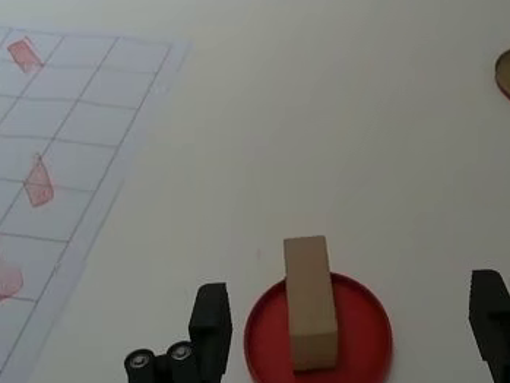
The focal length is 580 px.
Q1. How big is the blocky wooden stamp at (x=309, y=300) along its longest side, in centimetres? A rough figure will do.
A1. Roughly 5cm at its longest.

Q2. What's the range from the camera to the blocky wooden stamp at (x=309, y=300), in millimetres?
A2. Roughly 227mm from the viewpoint.

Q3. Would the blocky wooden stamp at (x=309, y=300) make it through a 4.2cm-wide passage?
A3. Yes.

